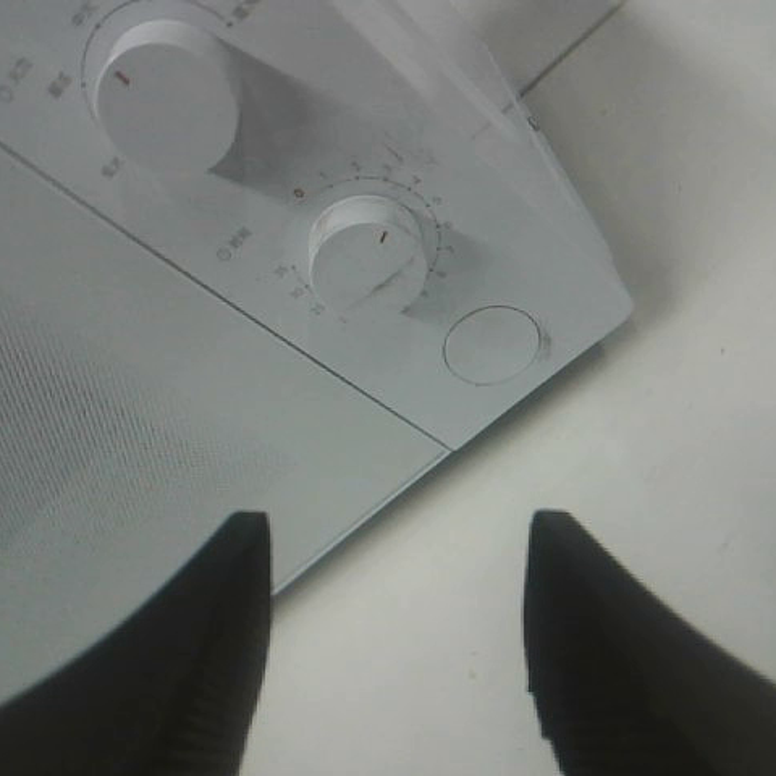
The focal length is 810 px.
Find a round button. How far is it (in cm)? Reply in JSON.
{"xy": [493, 343], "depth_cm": 28.8}
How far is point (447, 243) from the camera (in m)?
0.261
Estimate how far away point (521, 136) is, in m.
0.330
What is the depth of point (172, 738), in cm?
7.9
